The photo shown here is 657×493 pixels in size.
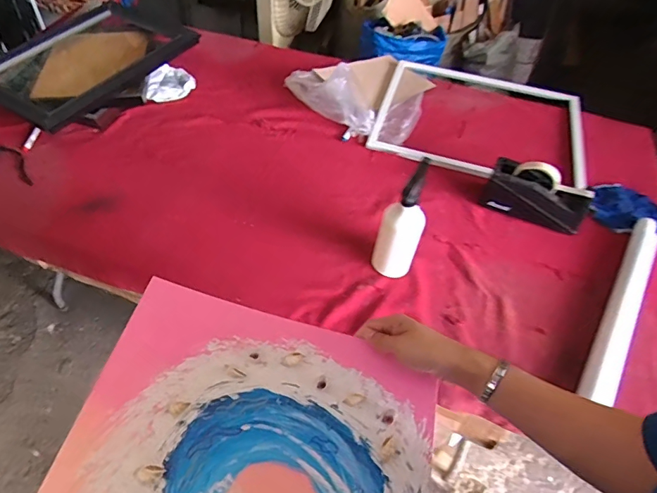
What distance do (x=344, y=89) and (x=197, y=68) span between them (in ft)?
1.508

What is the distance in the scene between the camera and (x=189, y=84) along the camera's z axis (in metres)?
1.232

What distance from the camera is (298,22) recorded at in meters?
1.887

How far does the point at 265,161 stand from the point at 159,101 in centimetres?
40.0

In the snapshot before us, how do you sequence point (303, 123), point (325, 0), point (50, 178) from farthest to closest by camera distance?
point (325, 0) > point (303, 123) > point (50, 178)

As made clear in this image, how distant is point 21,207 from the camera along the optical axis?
90.5cm

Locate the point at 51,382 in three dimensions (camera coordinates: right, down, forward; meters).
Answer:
(-0.915, 0.450, 1.402)

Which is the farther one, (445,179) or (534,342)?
(445,179)

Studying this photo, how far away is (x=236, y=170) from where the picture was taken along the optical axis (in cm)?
103.0

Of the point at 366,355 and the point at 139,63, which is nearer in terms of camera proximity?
the point at 366,355

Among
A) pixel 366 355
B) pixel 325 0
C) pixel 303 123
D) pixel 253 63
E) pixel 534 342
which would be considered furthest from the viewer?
pixel 325 0

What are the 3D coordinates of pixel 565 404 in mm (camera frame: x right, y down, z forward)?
(247, 166, 498)

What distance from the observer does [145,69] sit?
3.824 ft

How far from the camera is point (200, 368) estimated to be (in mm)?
539

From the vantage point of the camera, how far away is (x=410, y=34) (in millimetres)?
1609

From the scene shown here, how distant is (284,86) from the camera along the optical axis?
1228 millimetres

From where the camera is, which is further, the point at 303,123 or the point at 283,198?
the point at 303,123

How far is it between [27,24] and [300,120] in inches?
65.71

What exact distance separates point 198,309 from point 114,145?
68.5 cm

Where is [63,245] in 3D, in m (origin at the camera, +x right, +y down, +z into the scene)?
(-0.559, -0.002, 0.898)

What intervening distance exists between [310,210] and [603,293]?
0.619m

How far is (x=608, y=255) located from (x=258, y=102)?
35.43 inches

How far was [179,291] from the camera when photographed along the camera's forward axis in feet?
1.910
